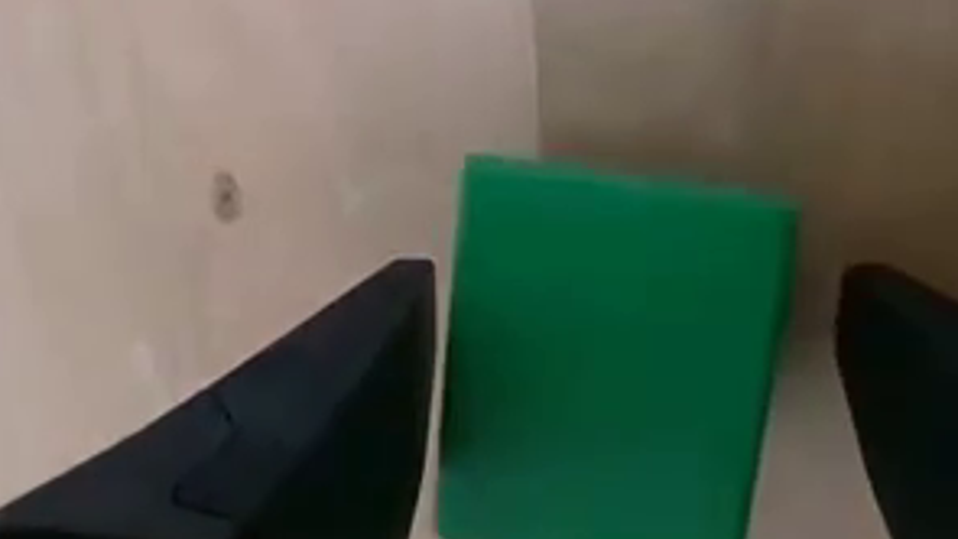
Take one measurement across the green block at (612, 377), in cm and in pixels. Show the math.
Physical size ≈ 2.8 cm
Opposite edges: (451, 355), (766, 399)
Size in pixels = sqrt((766 - 451)^2 + (399 - 355)^2) = 318 px
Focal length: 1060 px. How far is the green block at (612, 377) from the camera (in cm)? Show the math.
Depth = focal length * physical size / size in pixels = 1060 * 2.8 / 318 = 9.3 cm
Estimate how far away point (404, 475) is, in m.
0.088
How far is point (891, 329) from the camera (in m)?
0.093
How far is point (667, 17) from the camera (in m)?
0.105
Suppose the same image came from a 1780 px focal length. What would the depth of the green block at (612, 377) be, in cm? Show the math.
Depth = focal length * physical size / size in pixels = 1780 * 2.8 / 318 = 15.7 cm
